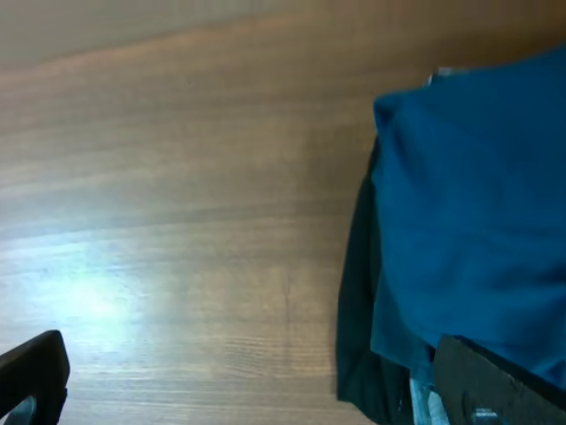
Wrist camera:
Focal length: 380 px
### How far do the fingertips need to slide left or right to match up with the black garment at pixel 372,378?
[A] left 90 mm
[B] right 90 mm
[B]

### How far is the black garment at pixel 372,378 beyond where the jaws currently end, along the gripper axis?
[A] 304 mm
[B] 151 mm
[B]

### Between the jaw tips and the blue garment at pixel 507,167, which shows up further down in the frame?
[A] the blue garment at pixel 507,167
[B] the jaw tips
[B]

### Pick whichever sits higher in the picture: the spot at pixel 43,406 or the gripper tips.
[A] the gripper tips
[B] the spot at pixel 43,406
[A]

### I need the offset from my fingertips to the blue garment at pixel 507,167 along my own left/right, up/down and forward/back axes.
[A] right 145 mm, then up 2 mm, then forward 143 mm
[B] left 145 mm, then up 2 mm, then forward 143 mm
[A]

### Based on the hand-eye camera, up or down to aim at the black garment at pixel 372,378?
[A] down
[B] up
[A]

